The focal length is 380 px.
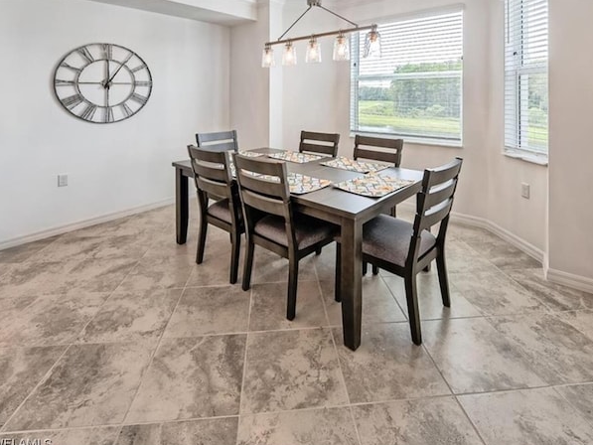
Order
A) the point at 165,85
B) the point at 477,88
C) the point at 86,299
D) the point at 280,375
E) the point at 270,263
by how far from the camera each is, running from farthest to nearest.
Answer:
the point at 165,85, the point at 477,88, the point at 270,263, the point at 86,299, the point at 280,375

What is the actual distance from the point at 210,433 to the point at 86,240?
272 cm

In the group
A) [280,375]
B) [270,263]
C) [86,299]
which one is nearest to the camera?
[280,375]

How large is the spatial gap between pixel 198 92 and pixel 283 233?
10.7 feet

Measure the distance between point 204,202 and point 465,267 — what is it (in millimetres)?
2060

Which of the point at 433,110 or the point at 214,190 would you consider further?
the point at 433,110

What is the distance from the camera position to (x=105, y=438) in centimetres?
139

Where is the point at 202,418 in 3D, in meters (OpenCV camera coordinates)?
(-0.37, 0.77, 1.48)

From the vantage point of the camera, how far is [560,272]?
2578mm

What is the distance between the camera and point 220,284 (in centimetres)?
262

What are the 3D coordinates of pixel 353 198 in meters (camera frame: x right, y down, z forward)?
(0.30, -0.13, 1.99)

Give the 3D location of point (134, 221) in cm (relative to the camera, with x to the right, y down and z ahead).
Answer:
(-176, -2, 409)

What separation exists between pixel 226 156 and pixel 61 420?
1.59 meters

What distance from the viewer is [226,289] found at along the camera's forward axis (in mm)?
2552

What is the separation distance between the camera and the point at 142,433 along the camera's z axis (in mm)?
1413

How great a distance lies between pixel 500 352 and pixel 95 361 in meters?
1.99

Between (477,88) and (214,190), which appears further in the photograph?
(477,88)

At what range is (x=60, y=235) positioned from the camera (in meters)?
3.64

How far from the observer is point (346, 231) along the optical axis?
1799mm

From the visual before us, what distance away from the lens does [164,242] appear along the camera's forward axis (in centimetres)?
343

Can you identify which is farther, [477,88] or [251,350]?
[477,88]

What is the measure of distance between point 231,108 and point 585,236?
4.14 m

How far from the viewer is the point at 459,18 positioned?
3722 mm
